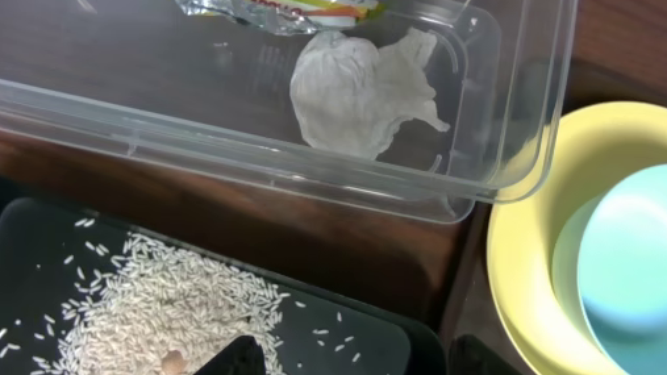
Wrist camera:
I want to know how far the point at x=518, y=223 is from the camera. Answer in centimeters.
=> 25.0 centimeters
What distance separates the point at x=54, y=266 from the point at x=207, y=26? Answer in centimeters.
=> 16.8 centimeters
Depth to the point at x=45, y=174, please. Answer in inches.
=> 10.2 inches
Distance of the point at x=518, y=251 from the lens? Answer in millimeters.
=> 248 millimeters
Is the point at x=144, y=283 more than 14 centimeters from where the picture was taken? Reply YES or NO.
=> YES
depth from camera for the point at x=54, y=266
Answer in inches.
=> 9.7 inches
